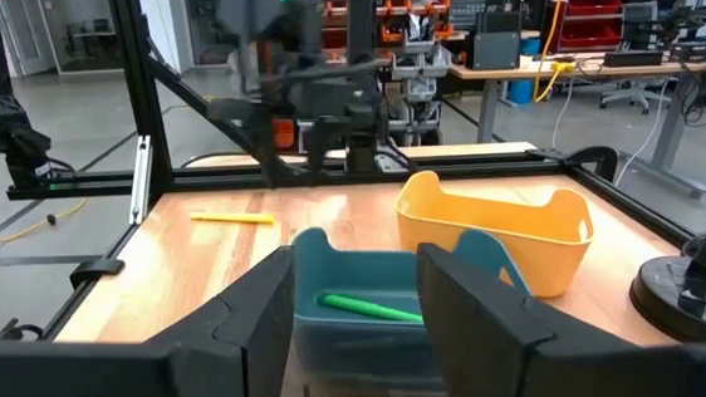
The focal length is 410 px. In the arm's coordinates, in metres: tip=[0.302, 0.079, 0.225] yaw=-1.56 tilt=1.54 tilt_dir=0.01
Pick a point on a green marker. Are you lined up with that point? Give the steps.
Green marker: at (368, 307)
Going straight down, the gripper lands: below the image
Offset right in the image ≈ 0.028 m
Offset up in the image ≈ 0.247 m
Image right, in the arm's axes = (cos(yaw), sin(yaw)) = (cos(-1.56), sin(-1.56)) = (0.011, -1.000)
Image up, in the arm's axes = (-sin(yaw), cos(yaw)) = (1.000, 0.011)
Move = offset right × image right + offset up × image up = 0.028 × (0.011, -1.000) + 0.247 × (1.000, 0.011) = (0.247, -0.025) m
Goal = tip + move = (0.302, 0.079) + (0.247, -0.025) = (0.549, 0.054) m
Length of the move = √(0.247² + (-0.025)²) = 0.248 m
Lined up (within 0.02 m)? 0.248 ≥ 0.02, so no
